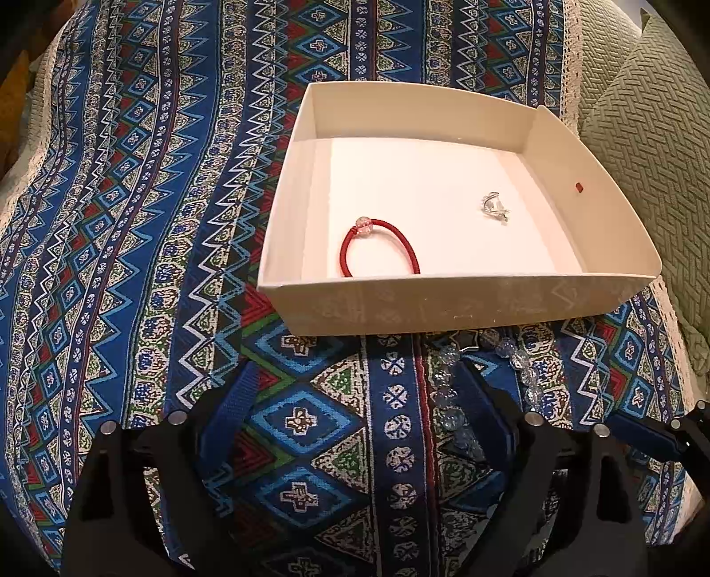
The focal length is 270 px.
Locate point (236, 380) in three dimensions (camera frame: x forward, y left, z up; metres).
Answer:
(0.090, 0.043, -0.033)

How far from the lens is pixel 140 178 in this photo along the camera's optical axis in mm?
190

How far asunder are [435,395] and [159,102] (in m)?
0.362

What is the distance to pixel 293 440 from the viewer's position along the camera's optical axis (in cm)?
10.0

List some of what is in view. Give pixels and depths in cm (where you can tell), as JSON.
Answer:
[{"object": "clear crystal bead bracelet", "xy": [448, 395]}, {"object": "blue patterned cloth", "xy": [133, 222], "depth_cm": 16.6}, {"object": "red cord bracelet", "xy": [377, 248]}, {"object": "white open box", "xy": [452, 306], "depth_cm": 9.6}]

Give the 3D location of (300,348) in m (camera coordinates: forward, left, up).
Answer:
(0.121, 0.024, -0.027)

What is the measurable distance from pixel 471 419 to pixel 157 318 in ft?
0.541

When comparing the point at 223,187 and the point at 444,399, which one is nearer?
the point at 444,399

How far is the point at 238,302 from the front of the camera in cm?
13.2

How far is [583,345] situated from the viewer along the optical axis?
11.6 centimetres

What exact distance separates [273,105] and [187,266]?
17.9cm

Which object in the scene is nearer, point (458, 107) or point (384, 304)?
point (384, 304)

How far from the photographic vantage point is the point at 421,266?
14.1cm

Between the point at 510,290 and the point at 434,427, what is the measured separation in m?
0.064

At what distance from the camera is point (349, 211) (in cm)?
15.9

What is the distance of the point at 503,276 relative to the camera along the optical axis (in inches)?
3.14

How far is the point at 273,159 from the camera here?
0.190 m
